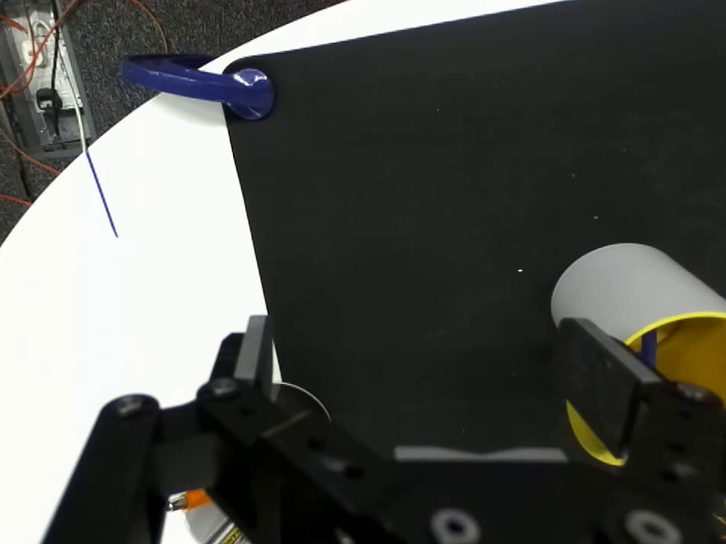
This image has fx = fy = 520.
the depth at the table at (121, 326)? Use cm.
Roughly 40.3 cm
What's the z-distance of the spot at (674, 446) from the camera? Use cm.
Roughly 9.9 cm
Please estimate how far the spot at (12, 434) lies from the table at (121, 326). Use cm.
Roughly 18.9 cm
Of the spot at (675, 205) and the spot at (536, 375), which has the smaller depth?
The spot at (675, 205)
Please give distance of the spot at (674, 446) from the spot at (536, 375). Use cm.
Roughly 30.1 cm
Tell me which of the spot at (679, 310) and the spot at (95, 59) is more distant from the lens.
The spot at (95, 59)
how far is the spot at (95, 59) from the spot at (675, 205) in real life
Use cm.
Roughly 113.2 cm
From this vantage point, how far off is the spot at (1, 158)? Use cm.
Roughly 115.9 cm
